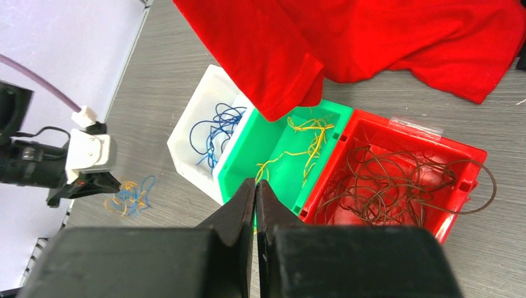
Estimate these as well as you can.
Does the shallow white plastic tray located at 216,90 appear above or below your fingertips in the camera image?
Above.
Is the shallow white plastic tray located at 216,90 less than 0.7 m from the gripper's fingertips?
Yes.
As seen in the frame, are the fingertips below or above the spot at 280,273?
Above.
